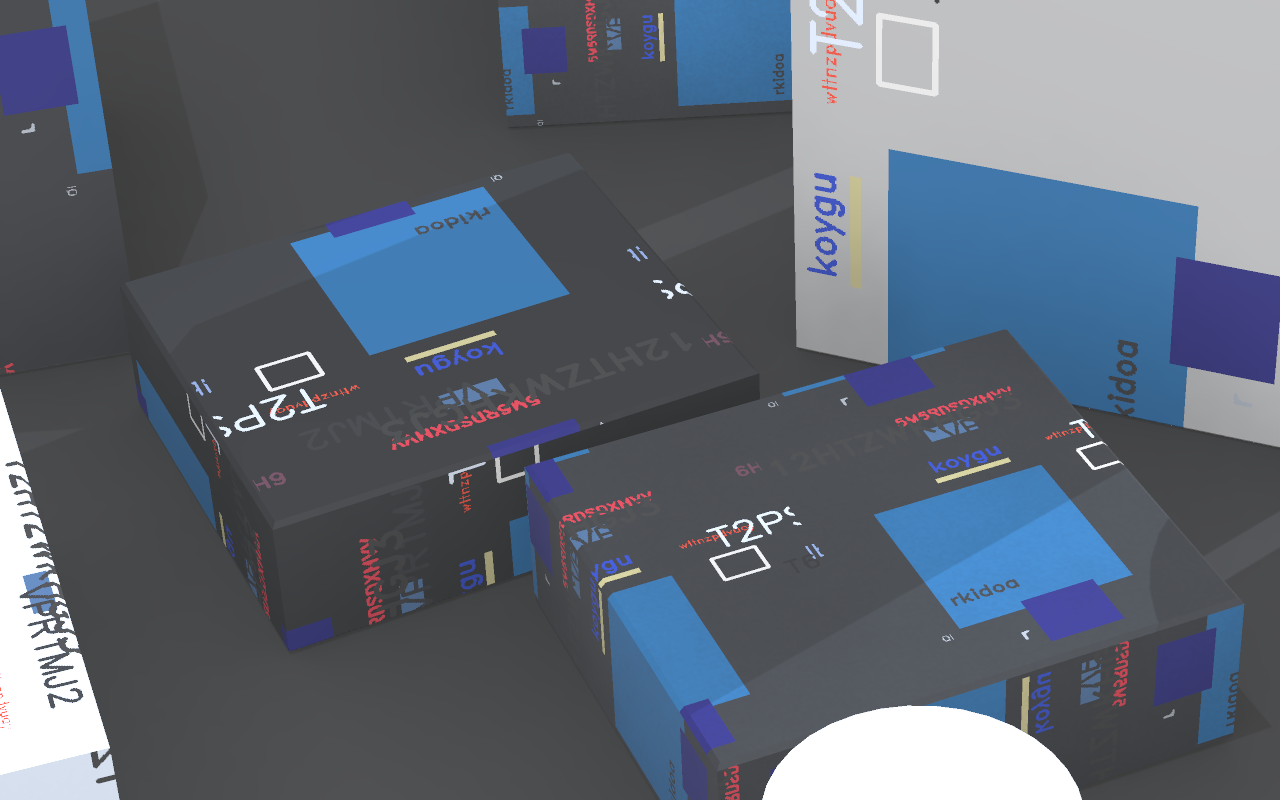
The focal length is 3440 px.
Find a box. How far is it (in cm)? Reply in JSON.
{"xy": [414, 385], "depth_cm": 55.1}
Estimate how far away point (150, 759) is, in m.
0.522
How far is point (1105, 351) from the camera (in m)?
0.572
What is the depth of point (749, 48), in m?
0.649
